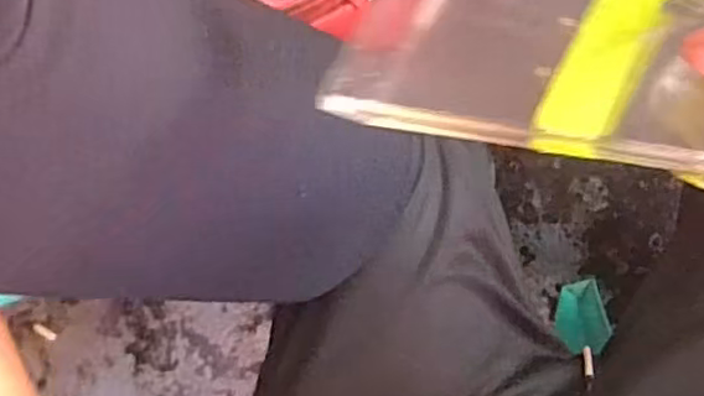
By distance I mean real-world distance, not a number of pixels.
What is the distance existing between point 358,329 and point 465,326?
0.212ft

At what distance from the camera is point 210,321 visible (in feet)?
3.65

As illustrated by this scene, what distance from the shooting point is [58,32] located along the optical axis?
24.1 centimetres

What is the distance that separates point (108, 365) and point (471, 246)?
0.83 metres

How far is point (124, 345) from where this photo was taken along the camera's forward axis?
3.749 feet

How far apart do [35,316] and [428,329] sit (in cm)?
89.3

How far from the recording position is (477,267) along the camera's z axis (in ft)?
1.52

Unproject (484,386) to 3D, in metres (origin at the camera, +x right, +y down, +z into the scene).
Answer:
(0.081, 0.113, 0.441)

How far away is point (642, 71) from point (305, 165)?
18.0 centimetres

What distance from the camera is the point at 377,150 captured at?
35.9cm

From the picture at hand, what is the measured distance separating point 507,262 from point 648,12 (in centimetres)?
30.5

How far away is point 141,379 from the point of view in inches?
44.71

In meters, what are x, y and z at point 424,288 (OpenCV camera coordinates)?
(0.045, 0.054, 0.439)

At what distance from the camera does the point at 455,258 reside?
1.481 feet

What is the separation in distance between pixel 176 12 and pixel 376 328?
0.741 feet

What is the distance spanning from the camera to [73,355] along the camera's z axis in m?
1.16

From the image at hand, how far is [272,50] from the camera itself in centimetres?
31.4

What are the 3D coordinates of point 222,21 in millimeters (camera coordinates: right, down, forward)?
(-50, -71, 299)
